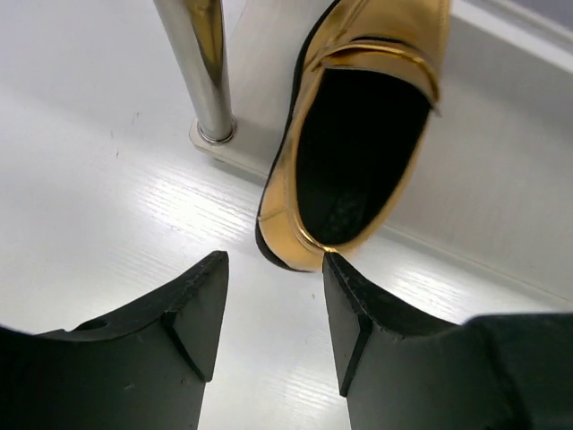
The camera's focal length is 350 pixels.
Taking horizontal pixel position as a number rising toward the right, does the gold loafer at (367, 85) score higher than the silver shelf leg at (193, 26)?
yes
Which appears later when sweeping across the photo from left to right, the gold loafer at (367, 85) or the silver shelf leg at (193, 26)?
the gold loafer
